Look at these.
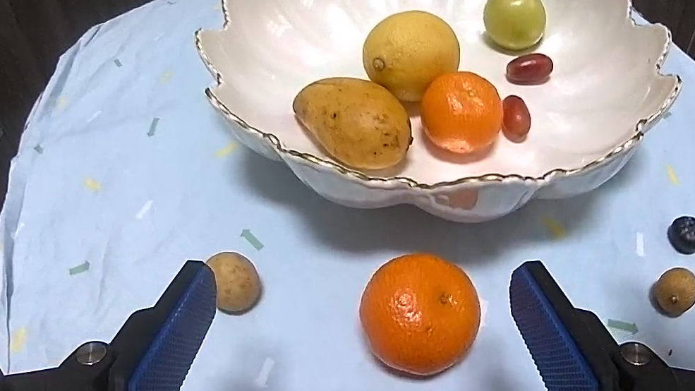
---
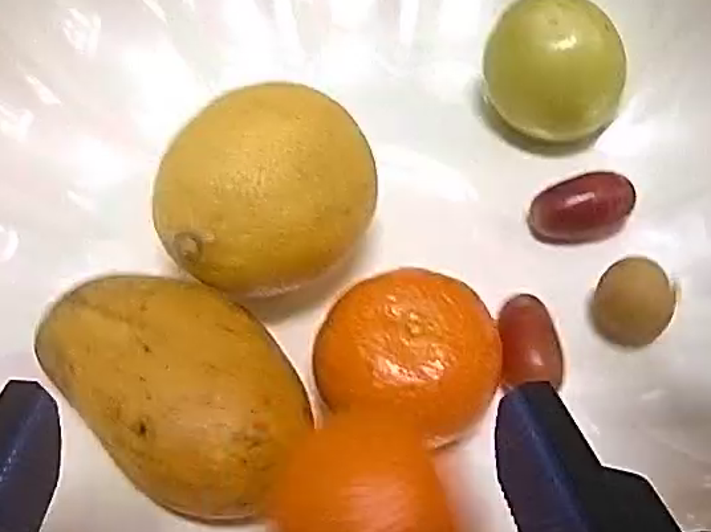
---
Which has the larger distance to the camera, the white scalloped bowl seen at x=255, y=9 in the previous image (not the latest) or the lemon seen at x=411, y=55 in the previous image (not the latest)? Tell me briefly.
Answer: The farther one is the white scalloped bowl.
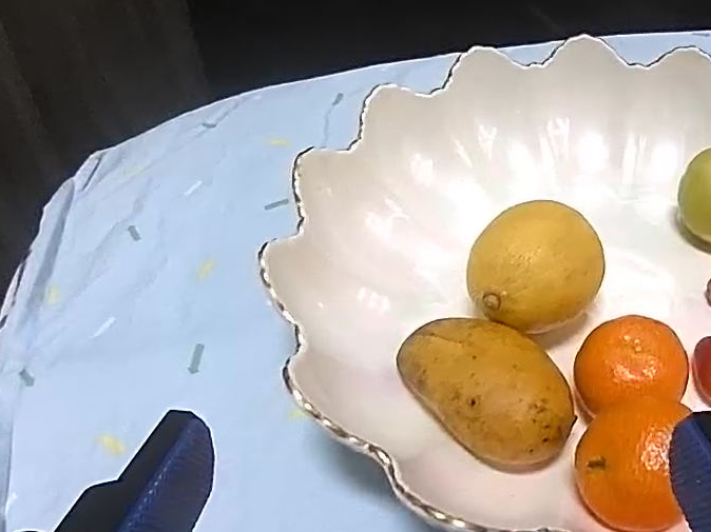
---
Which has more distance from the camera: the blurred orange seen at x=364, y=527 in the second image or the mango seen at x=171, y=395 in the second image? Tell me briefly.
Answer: The mango is further.
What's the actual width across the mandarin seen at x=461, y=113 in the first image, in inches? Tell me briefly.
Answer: Looks like 1.8 in.
